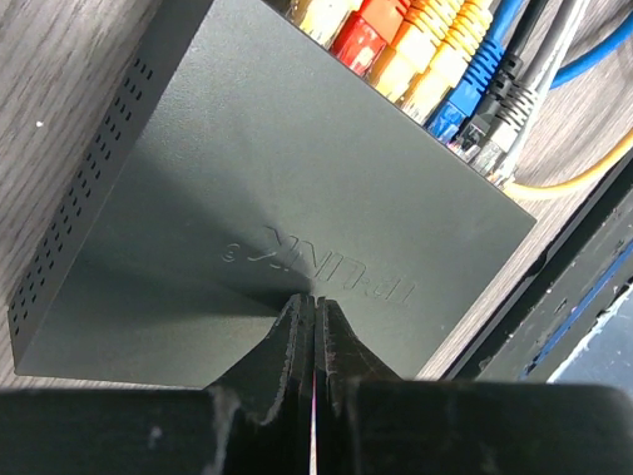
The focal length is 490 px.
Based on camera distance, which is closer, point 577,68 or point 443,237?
point 443,237

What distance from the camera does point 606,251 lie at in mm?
326

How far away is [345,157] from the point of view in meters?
0.127

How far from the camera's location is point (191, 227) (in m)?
0.115

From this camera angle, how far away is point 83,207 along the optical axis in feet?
0.361

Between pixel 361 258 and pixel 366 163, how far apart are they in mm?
32

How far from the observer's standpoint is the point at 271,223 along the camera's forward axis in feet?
0.414

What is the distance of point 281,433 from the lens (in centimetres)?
4.4

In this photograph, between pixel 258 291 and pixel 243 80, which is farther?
pixel 258 291

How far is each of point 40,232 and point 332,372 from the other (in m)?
0.085

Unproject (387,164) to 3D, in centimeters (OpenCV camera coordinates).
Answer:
(2.0, -2.0, 13.6)

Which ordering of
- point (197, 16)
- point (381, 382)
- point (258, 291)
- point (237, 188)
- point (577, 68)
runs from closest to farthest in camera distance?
point (381, 382), point (197, 16), point (237, 188), point (258, 291), point (577, 68)

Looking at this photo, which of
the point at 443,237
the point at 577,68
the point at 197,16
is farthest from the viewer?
the point at 577,68

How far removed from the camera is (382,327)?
17.6cm

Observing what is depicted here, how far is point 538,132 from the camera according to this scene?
216 mm

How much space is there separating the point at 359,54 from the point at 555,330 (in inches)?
11.80

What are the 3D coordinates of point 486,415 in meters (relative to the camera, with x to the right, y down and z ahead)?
(0.011, 0.012, 0.033)

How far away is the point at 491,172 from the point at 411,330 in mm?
65

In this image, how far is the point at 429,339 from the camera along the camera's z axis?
7.76 inches

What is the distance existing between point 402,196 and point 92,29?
0.296 ft

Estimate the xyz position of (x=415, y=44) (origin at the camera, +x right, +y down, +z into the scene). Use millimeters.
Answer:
(26, -50, 128)

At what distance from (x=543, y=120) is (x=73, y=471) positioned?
0.744ft

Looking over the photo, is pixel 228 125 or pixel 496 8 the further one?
pixel 496 8
